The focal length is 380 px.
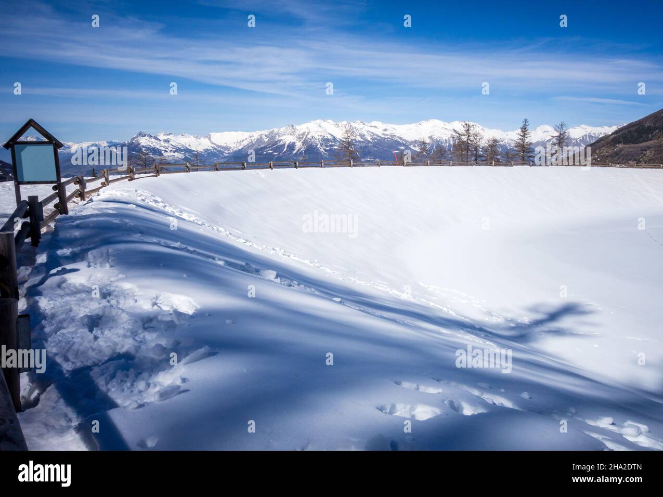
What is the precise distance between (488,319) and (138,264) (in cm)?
1150

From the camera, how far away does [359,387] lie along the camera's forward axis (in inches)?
167

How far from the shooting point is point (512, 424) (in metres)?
3.99

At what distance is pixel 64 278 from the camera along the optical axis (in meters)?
6.45

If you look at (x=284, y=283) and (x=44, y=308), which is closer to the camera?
(x=44, y=308)

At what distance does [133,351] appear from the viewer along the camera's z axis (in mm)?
4488

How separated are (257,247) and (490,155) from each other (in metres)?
73.4

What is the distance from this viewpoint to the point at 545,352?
11.0 metres

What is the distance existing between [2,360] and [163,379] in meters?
1.55

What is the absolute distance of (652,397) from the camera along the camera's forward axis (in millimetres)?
8633

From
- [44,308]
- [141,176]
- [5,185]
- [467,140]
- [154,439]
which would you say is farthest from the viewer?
[467,140]

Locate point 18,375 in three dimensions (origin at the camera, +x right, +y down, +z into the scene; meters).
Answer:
(-3.25, 1.32, 3.93)

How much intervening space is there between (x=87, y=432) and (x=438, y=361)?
14.8ft

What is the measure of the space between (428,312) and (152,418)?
1001cm

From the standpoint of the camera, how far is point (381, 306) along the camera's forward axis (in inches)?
416

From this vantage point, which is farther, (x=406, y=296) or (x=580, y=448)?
(x=406, y=296)

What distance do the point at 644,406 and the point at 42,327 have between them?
10216mm

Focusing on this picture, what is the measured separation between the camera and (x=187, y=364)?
4.30m

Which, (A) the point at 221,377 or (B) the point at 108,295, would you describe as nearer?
(A) the point at 221,377

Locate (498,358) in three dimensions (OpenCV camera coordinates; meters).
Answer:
(3.33, 2.20, 7.55)

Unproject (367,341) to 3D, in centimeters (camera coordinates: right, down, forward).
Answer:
(56, 146, 594)

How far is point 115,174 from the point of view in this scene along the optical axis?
30.4 meters

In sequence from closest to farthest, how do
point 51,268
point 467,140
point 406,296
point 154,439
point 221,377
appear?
point 154,439, point 221,377, point 51,268, point 406,296, point 467,140
